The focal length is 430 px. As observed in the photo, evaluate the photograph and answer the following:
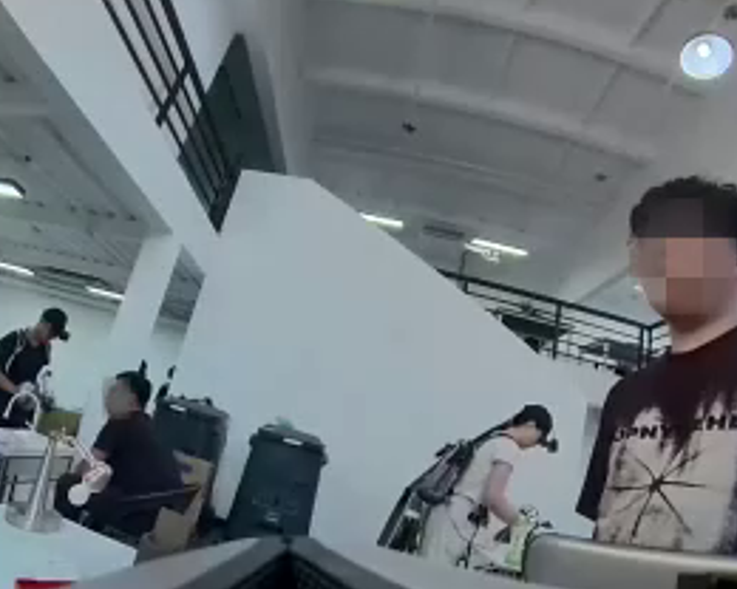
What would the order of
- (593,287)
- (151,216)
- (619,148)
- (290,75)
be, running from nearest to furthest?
(151,216) < (290,75) < (619,148) < (593,287)

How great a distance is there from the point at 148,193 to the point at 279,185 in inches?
73.51

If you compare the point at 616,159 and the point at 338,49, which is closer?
the point at 338,49

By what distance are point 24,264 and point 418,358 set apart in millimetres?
5316

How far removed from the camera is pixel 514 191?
24.013 feet

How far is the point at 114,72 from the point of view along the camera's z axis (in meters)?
2.004

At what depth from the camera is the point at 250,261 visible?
4.059m

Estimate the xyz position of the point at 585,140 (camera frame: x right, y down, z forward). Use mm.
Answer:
(3099, -2176, 5837)

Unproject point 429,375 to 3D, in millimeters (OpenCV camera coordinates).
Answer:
(567, 733, 3921)

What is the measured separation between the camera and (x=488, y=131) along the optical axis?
20.380 ft

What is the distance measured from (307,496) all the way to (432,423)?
4.683 ft

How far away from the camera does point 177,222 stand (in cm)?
317.0

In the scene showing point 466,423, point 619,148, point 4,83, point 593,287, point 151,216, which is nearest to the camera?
point 4,83

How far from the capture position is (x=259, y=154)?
20.589 feet

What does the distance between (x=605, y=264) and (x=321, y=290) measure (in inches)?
231.33

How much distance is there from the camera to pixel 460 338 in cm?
406.8

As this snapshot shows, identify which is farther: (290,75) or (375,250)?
(290,75)

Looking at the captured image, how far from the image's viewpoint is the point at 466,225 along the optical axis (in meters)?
8.446

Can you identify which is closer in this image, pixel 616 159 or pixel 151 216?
pixel 151 216

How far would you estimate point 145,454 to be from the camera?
1777 millimetres

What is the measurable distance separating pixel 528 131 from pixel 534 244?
9.929 ft

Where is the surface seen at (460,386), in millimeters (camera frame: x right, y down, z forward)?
(859, 836, 3925)

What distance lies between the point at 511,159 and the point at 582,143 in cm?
110.3
